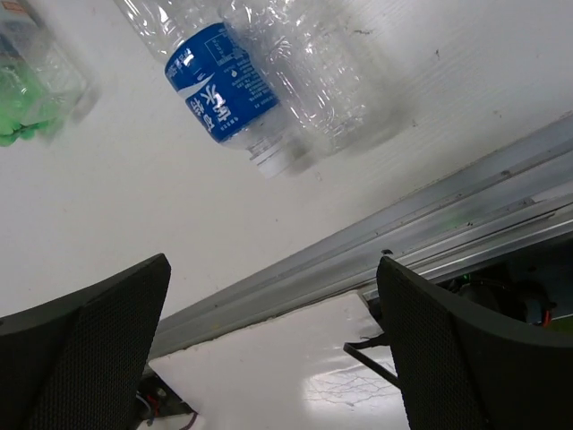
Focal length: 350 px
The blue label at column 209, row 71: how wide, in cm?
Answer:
5.6 centimetres.
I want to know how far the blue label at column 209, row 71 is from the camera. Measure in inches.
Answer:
9.5 inches.
